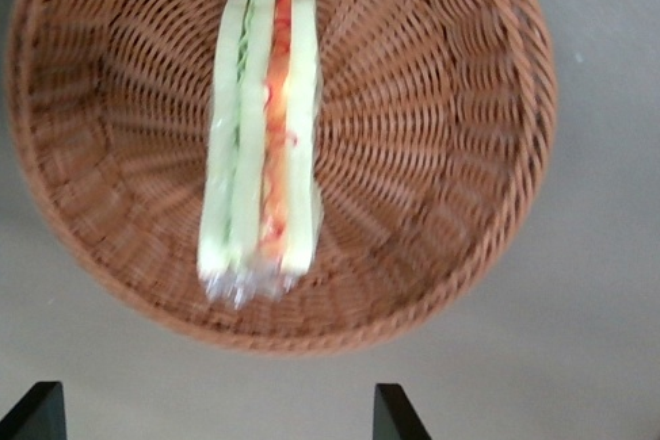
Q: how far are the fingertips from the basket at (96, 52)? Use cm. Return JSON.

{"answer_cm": 22.8}

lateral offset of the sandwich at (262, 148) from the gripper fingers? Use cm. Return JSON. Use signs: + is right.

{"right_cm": 1.3}

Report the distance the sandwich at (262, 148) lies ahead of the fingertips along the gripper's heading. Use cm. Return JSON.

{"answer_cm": 9.0}

